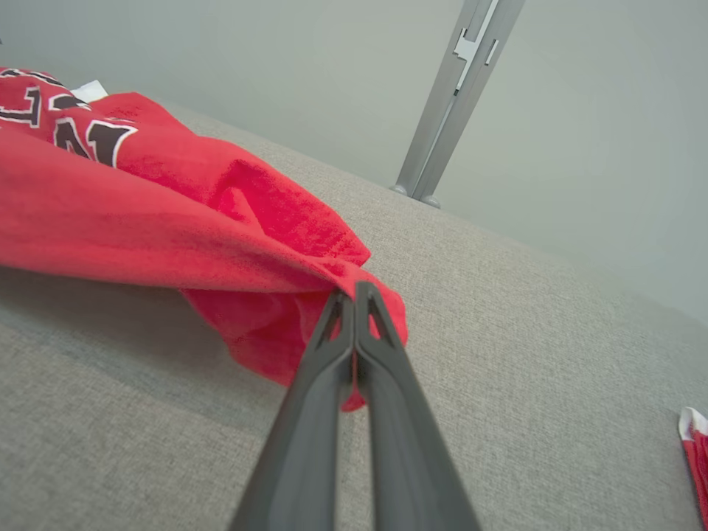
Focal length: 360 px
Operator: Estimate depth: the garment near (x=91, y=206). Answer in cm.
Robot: 13.1 cm
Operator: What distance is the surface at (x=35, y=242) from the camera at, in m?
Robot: 0.137 m
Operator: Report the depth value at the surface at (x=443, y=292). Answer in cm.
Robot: 26.3 cm
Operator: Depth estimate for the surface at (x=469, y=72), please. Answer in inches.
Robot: 22.0 in
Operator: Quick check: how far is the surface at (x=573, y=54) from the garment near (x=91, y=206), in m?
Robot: 0.622 m
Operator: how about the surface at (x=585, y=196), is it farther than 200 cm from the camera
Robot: no
